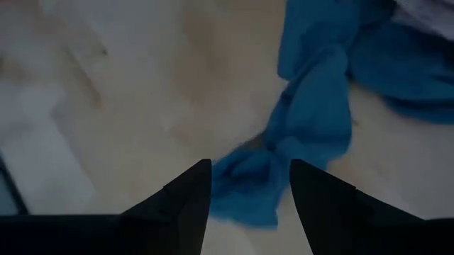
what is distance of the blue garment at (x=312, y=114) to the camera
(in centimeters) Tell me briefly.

Maybe 18.5 cm.

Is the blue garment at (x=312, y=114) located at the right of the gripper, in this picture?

yes

